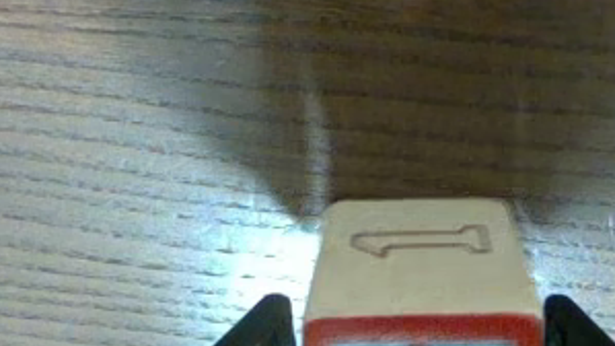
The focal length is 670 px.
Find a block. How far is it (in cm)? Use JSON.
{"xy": [424, 326], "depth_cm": 8.1}
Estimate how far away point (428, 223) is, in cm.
10.1
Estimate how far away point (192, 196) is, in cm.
10.9
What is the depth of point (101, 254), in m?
0.112
